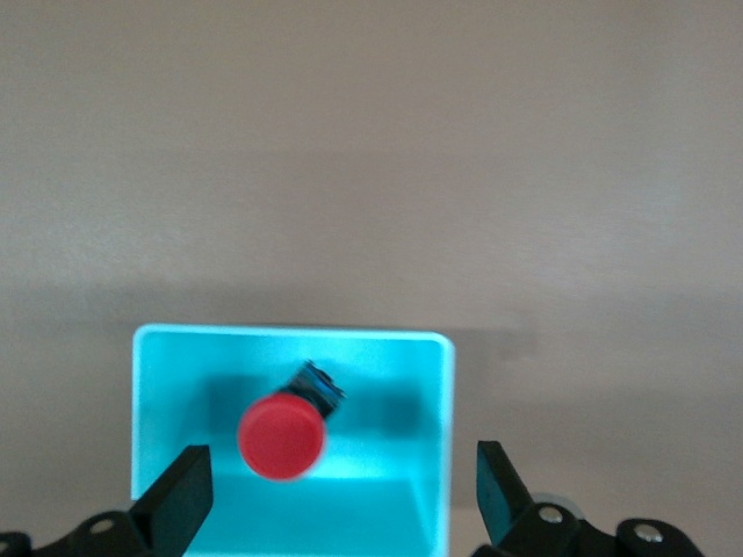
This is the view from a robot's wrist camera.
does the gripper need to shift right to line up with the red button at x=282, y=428 No
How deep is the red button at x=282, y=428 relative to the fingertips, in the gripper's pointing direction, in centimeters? 2.5 centimeters
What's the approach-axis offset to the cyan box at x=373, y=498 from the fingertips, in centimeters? 8.3 centimeters
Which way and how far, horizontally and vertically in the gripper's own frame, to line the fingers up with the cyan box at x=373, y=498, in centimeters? 0.9 centimeters to the right; 6.6 centimeters down
